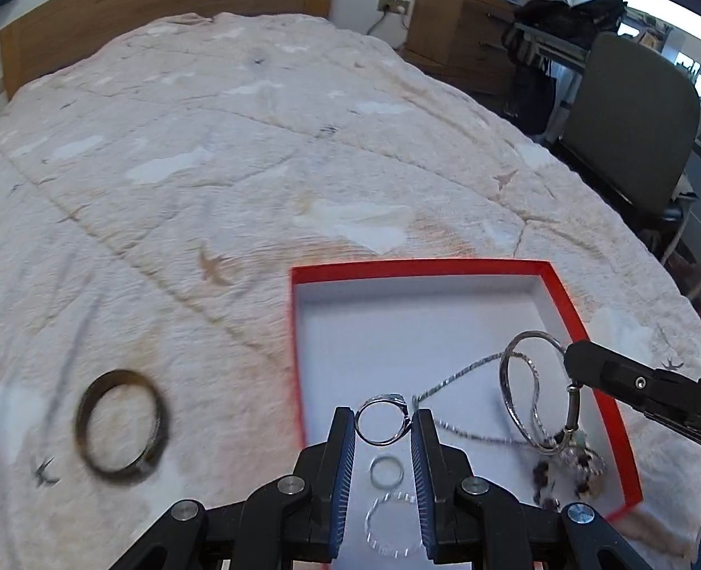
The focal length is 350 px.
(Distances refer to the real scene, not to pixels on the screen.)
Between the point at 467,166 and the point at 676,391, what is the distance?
38.7 cm

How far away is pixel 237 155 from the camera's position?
40.2 centimetres

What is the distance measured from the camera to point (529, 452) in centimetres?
19.0

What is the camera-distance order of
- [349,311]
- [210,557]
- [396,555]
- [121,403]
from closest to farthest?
1. [210,557]
2. [396,555]
3. [121,403]
4. [349,311]

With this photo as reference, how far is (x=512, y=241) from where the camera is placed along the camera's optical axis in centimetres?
32.6

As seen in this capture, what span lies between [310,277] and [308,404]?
8.2cm

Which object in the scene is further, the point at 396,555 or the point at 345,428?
the point at 396,555

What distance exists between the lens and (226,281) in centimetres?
25.5

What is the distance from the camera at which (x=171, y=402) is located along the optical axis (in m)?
0.190

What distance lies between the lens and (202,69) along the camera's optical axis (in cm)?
68.4

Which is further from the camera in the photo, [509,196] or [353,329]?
[509,196]

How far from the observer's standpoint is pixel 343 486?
81mm

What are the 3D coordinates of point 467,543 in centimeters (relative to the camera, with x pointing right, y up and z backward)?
(2.5, -5.6, -5.8)

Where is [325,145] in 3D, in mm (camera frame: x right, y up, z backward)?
(-35, 184, -433)

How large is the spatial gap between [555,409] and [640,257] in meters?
0.290

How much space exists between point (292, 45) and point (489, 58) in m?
1.019

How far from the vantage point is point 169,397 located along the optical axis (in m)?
0.192

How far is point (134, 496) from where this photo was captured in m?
0.147

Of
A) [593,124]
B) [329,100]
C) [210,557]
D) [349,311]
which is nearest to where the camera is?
[210,557]

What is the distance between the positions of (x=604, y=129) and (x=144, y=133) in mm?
1105

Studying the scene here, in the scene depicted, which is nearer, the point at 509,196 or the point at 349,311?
the point at 349,311

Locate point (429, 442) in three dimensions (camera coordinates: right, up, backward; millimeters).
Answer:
(23, -46, -92)

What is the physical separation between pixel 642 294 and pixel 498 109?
1588 mm
